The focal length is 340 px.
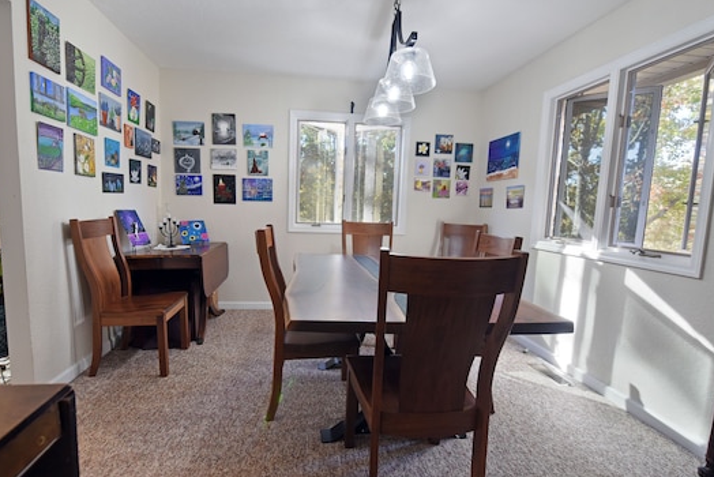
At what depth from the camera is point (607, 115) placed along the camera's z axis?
226 centimetres

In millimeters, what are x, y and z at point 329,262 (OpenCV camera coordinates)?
(-202, 165, 2293)

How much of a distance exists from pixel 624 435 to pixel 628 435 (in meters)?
0.02

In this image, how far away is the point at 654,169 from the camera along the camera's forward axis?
2.06 meters

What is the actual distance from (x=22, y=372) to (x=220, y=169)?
2.15 m

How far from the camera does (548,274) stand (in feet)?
8.73

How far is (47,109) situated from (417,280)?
2137 millimetres

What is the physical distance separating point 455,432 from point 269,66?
3.14 m

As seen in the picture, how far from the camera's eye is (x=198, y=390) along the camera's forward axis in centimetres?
188

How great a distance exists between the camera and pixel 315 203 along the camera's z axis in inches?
138

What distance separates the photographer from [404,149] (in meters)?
3.54

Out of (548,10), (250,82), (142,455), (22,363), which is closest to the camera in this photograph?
(142,455)

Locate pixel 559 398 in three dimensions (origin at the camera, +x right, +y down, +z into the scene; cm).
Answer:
(118, 95, 207)

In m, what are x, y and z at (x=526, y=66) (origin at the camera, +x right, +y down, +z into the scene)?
(1.41, -1.45, 3.00)

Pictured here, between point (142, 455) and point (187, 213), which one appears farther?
point (187, 213)

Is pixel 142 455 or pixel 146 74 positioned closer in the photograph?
pixel 142 455

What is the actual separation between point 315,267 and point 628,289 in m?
1.80

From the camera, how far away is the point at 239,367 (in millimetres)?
2181

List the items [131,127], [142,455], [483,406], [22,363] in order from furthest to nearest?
[131,127]
[22,363]
[142,455]
[483,406]

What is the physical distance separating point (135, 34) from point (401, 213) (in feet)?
8.96

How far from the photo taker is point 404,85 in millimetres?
1935

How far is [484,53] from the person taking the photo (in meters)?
2.81
